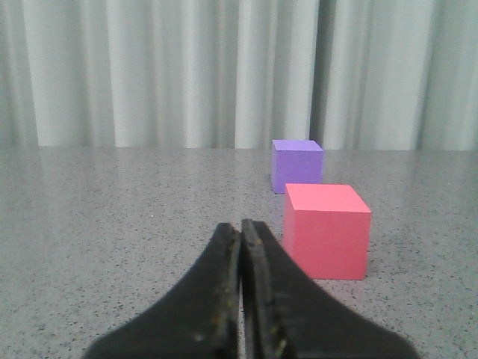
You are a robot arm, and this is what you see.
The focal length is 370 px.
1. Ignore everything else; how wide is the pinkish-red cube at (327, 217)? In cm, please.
That'd be about 7.2 cm.
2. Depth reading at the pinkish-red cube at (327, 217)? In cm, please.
The pinkish-red cube at (327, 217) sits about 28.9 cm away.
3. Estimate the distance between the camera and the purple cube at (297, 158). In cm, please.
Around 47.1 cm.
